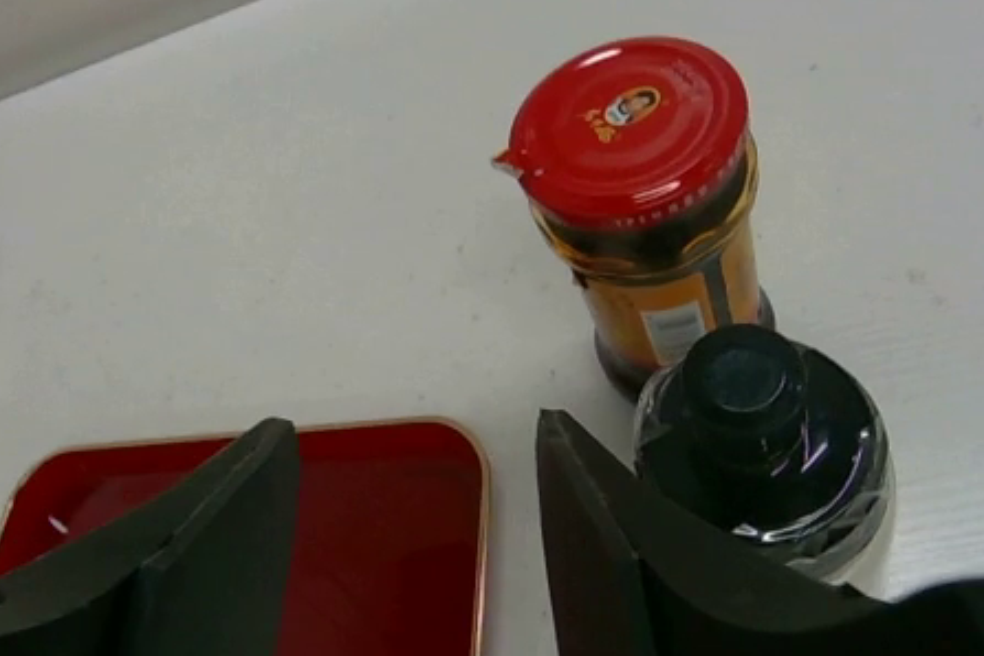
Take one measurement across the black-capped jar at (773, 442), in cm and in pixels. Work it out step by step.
Actual size: about 6.0 cm
Edge pixels: (652, 379), (886, 501)
Size in pixels = sqrt((886 - 652)^2 + (501 - 379)^2) = 264 px
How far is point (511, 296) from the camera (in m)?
0.388
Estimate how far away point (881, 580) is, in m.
0.275
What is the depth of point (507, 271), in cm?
39.6
